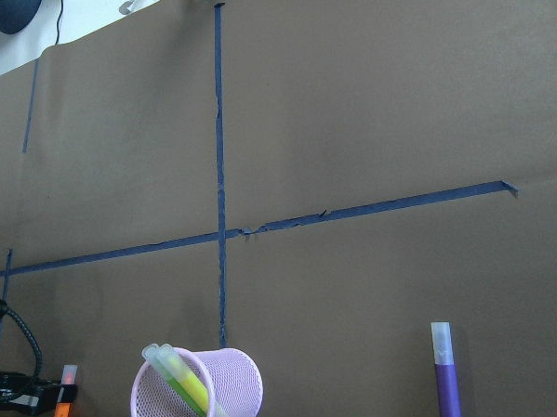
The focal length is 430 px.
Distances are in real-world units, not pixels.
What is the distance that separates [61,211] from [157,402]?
373mm

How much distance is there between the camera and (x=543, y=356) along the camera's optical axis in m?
0.351

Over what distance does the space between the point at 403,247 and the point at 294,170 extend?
15.2cm

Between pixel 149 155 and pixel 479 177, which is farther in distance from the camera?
pixel 149 155

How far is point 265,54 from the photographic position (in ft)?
1.833

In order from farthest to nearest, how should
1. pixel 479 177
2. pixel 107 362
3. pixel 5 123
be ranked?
pixel 5 123 > pixel 107 362 > pixel 479 177

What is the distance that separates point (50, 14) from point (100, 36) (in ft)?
1.327

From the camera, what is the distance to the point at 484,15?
0.444m

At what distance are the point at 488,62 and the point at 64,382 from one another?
0.624 metres

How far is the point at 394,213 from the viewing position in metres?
0.435

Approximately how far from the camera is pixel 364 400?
40.3 cm

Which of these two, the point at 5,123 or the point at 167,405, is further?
the point at 5,123

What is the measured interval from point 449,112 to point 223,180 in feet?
0.888

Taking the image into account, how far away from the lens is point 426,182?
1.405ft

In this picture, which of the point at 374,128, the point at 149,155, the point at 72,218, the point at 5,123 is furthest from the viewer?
the point at 5,123

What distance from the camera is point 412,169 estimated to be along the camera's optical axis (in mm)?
438

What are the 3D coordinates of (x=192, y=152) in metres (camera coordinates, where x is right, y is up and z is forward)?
(-0.114, 0.074, 0.572)

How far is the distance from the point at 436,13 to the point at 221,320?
0.417 m

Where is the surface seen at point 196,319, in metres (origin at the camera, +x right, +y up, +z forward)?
(-0.096, -0.131, 0.506)

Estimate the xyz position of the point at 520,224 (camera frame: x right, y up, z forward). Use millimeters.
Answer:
(215, -14, 383)

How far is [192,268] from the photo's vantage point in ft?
1.728

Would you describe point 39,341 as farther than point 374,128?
Yes

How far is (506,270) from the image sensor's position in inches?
14.91
